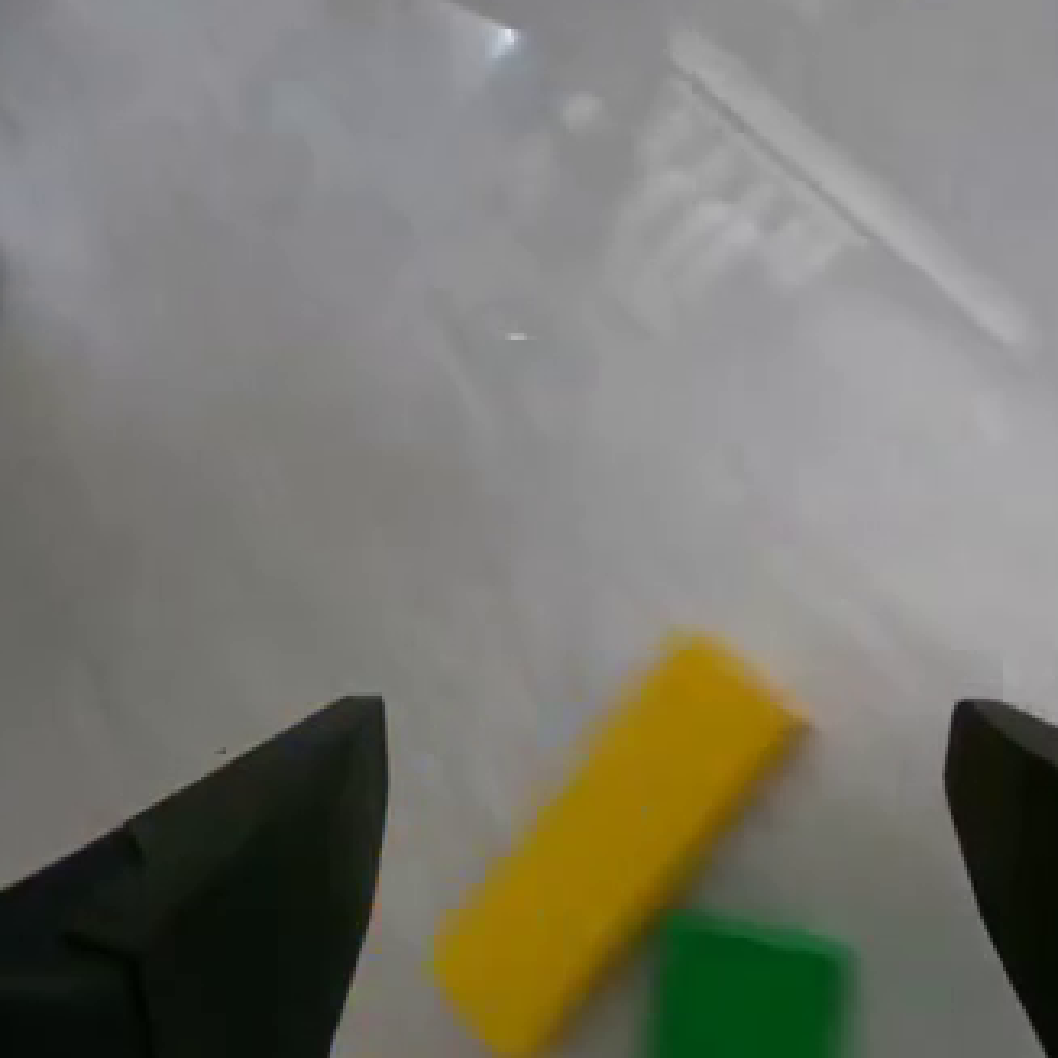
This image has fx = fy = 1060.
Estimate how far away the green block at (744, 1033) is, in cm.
16.6
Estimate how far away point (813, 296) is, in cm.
20.1
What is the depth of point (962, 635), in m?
0.180
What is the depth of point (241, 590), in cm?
23.5
